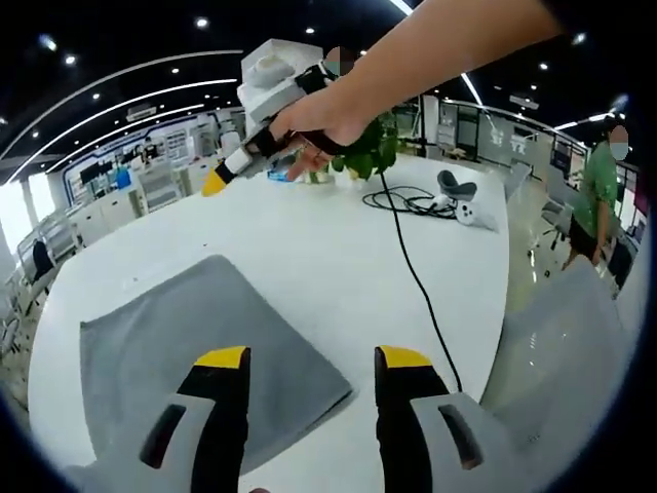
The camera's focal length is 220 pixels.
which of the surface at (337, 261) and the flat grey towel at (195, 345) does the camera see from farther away Probably the surface at (337, 261).
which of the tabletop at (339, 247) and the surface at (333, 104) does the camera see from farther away Probably the tabletop at (339, 247).
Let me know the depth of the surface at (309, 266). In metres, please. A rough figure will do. About 0.39 metres from the camera.
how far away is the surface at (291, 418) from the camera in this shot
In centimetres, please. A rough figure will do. Looks like 17 centimetres.
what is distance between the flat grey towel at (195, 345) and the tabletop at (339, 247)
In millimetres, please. Roughly 321 millimetres.
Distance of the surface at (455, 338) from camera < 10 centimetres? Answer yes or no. no
